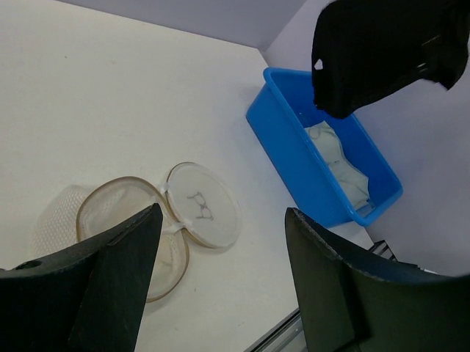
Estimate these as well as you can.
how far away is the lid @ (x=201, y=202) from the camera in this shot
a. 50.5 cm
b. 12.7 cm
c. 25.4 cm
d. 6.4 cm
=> a. 50.5 cm
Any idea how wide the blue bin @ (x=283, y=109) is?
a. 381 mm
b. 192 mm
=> a. 381 mm
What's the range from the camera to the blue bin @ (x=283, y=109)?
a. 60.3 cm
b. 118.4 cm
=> a. 60.3 cm
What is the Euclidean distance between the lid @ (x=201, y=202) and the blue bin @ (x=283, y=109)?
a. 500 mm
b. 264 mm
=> b. 264 mm
